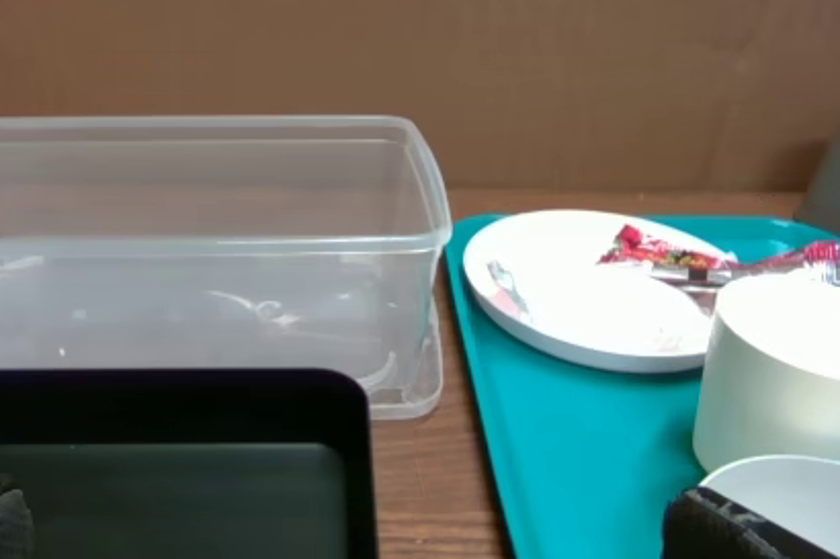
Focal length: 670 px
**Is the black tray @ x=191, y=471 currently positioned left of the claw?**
Yes.

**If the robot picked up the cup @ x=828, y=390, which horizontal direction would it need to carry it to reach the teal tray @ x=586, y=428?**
Left.

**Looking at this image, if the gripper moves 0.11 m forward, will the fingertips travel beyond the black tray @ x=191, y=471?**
No.

